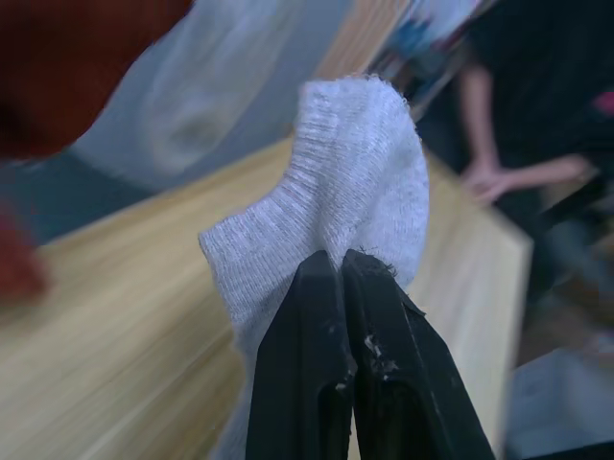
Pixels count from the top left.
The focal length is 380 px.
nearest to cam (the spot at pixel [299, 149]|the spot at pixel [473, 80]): spot at pixel [299, 149]
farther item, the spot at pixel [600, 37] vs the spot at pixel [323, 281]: spot at pixel [600, 37]
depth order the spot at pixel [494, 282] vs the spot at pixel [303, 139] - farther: spot at pixel [494, 282]
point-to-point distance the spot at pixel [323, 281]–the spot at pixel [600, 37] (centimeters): 106.3
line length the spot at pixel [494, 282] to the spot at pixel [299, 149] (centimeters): 33.9
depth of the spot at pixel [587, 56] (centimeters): 81.6
